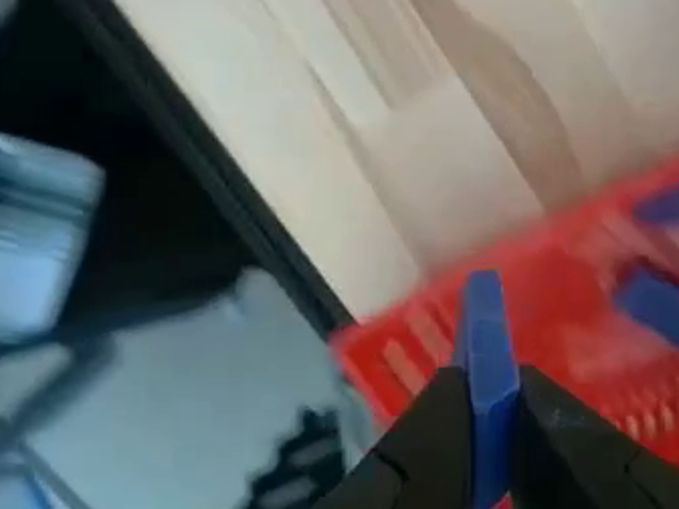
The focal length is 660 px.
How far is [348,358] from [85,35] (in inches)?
6.74

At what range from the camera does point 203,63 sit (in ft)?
0.866

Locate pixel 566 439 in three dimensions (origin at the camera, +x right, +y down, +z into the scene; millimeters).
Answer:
(27, 22, 75)

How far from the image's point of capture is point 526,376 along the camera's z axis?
0.098 m

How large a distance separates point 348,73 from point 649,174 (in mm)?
111

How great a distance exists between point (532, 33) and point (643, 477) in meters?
0.177

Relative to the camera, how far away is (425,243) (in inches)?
10.09

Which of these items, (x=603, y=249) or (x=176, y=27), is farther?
(x=176, y=27)

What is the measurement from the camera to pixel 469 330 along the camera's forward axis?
0.342 feet

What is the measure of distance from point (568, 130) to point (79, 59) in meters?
0.195

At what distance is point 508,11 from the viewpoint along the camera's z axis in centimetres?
21.1

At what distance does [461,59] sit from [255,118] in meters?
0.084

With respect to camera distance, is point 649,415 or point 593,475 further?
point 649,415

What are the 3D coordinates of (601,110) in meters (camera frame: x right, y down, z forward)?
(0.086, -0.048, 0.210)

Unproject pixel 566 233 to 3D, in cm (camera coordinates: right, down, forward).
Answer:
(8.1, -0.8, 22.8)

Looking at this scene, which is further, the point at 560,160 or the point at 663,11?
the point at 560,160

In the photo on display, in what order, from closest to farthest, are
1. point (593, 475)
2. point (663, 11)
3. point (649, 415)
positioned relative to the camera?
point (593, 475) → point (663, 11) → point (649, 415)

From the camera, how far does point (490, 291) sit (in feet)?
0.371

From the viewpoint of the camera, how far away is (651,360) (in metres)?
0.233

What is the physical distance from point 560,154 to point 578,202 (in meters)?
0.019

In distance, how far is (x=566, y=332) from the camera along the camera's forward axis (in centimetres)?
24.4

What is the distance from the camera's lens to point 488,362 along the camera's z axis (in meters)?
0.095

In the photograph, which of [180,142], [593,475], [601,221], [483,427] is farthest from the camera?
[180,142]
